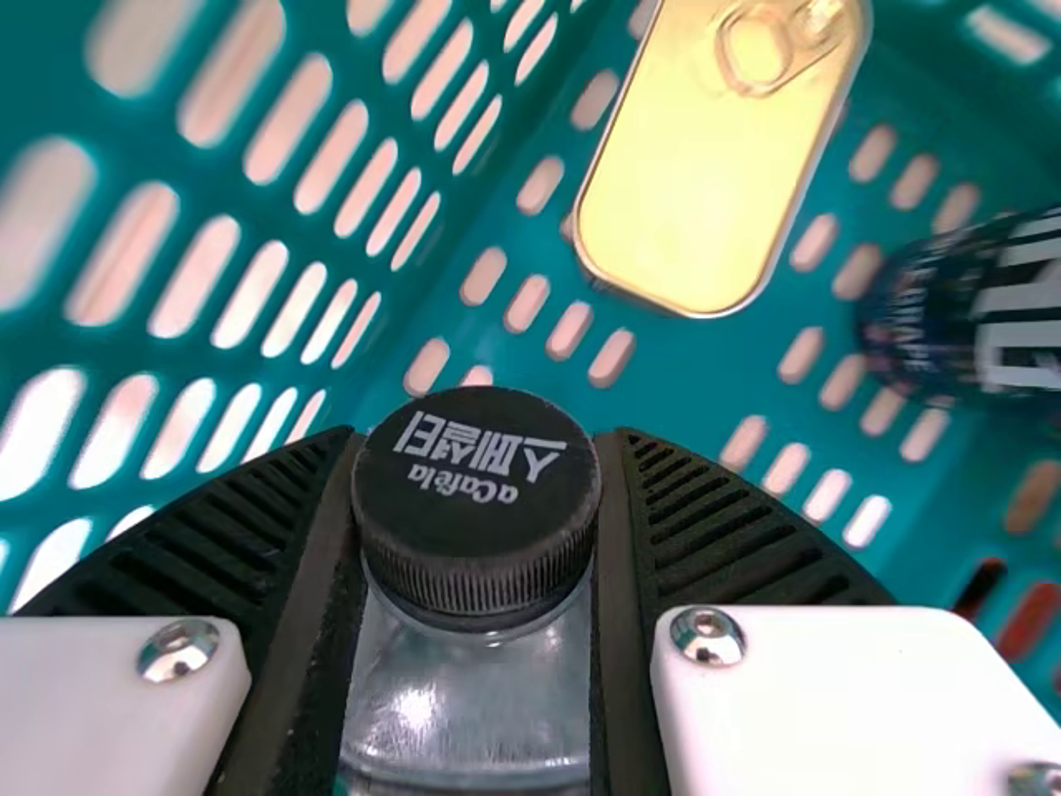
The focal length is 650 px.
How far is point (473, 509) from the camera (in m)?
0.098
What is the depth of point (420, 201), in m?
0.181
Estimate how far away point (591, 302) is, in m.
0.227
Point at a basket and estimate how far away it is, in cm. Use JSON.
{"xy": [285, 223], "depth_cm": 13.3}
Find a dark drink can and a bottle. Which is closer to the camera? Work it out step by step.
Dark drink can: pixel (959, 314), depth: about 16.9 cm
Bottle: pixel (476, 481), depth: about 10.2 cm
Compare the depths: 10.2 < 16.9
Closer: bottle
